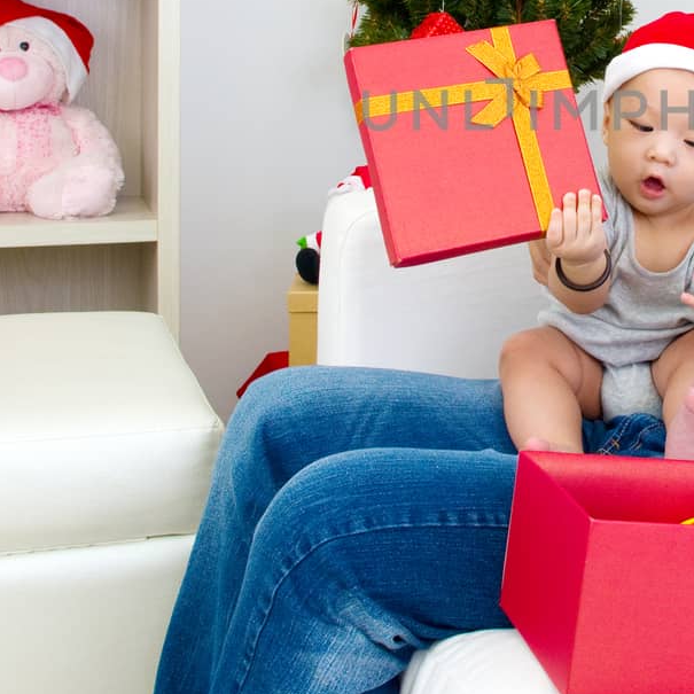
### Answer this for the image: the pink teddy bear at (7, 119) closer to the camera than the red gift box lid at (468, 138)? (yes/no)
No.

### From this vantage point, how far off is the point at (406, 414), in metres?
Approximately 1.690 metres.

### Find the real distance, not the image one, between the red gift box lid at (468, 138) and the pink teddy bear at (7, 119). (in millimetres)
Best guess: 1321 millimetres.

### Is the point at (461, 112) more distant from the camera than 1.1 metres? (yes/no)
Yes.

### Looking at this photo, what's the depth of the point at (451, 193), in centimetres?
Looks like 164.1 centimetres.

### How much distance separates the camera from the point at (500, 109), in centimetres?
167.0 centimetres from the camera.

